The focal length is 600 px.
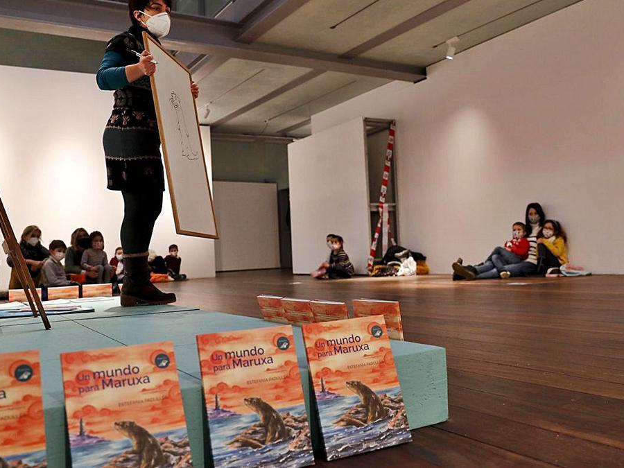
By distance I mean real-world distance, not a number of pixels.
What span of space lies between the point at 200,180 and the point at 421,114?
6.42 m

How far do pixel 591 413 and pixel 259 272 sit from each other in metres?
10.2

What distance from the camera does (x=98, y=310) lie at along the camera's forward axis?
7.48 ft

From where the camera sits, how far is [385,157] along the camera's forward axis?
29.4 ft

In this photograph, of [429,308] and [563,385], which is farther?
[429,308]

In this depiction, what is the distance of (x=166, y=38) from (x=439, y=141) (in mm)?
3782

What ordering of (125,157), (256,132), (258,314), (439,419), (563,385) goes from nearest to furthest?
(439,419) → (563,385) → (125,157) → (258,314) → (256,132)

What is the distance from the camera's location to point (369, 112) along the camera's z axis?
9.29m

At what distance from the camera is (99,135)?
8.69 metres

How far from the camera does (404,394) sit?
1045mm

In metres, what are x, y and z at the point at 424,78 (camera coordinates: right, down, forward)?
(1.55, -2.14, 8.22)

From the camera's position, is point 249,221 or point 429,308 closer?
point 429,308

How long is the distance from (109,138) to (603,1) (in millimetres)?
5564

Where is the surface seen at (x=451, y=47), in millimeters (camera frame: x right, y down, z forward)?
(1634, -2195, 7048)

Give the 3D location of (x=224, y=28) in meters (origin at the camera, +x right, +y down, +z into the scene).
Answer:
(-0.98, -2.29, 6.60)

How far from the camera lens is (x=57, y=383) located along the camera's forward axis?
3.00ft

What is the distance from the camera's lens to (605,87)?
5960mm

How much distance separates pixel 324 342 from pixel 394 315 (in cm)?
34

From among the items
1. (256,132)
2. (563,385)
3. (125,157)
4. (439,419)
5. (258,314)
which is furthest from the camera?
(256,132)

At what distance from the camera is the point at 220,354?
885 mm

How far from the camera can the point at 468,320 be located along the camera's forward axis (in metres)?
2.47

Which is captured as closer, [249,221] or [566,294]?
[566,294]

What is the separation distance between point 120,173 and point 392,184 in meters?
7.07
